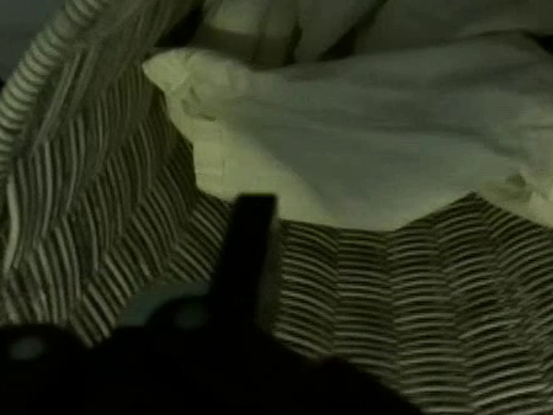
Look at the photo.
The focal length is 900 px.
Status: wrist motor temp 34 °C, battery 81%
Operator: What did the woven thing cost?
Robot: Can't tell its price from the photo.
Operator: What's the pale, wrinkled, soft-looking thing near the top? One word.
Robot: Cloth
Operator: distance from camera to the white bedsheet at (402,133)?
Robot: 336 millimeters
Operator: Distance of the surface at (153,121) from the lens?
Robot: 384 millimeters
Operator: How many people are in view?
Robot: None
Operator: Tell me how far into the scene the basket at (415,310) sits, measured from the camera.
Robot: 419 millimeters
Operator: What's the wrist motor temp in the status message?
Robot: 34 °C
